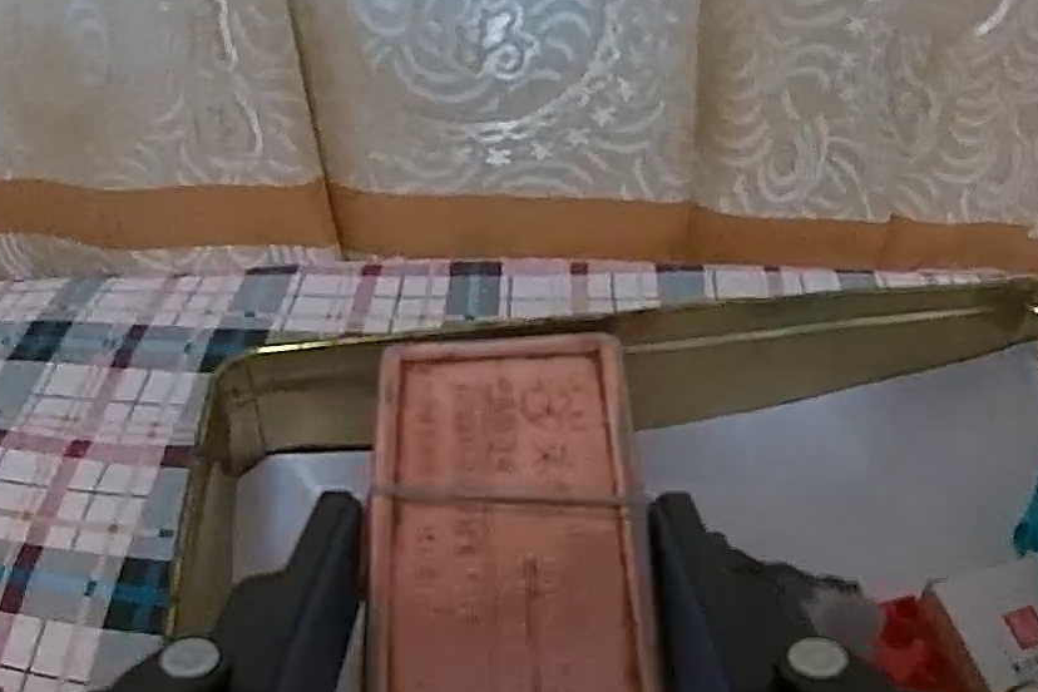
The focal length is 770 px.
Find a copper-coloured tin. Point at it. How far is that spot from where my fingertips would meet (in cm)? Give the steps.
Where the fingertips would meet: pixel (502, 519), depth ≈ 13.1 cm
Copper-coloured tin: pixel (508, 586), depth ≈ 10.3 cm
Ahead = object depth − fingertip depth = 10.3 − 13.1 = -2.8 cm
Right of the fingertips ≈ 0.1 cm
Down from the fingertips ≈ 0.3 cm
Total distance = √(ahead² + right² + down²) = √((-2.8)² + 0.1² + 0.3²) = 2.8 cm
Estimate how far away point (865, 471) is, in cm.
21.3
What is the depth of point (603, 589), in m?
0.102
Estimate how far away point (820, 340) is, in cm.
22.9
